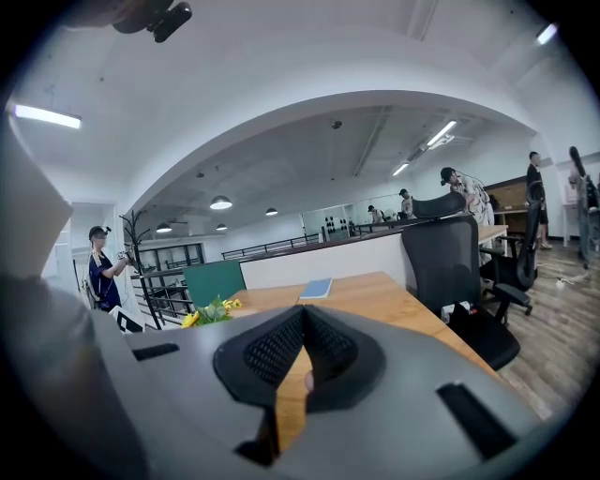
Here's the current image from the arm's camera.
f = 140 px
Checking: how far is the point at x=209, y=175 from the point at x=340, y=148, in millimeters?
~3705mm
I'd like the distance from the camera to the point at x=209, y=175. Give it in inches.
~128.4in
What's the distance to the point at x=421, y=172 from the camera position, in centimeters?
~391.8cm
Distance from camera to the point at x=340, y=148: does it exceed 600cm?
No
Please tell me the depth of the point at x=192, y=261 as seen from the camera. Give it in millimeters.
~4343mm
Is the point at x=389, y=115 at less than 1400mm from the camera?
No
